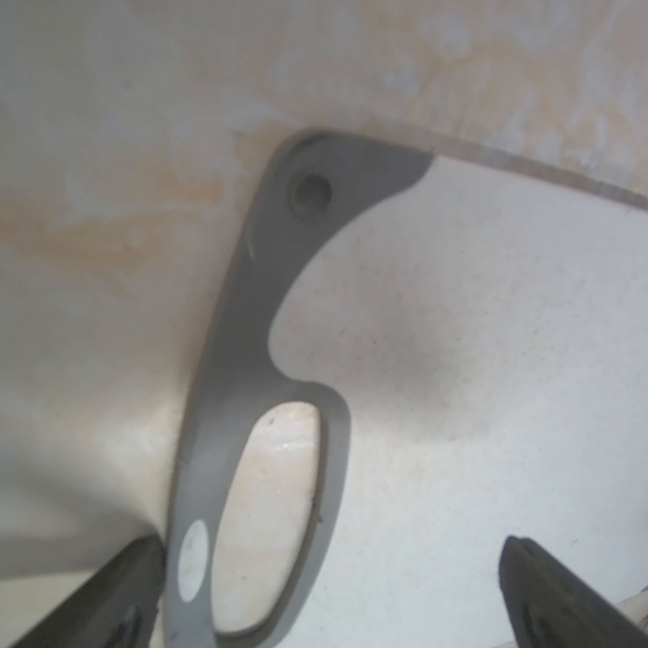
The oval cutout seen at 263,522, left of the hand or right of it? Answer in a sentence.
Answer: The oval cutout seen at 263,522 lies to the gripper's left.
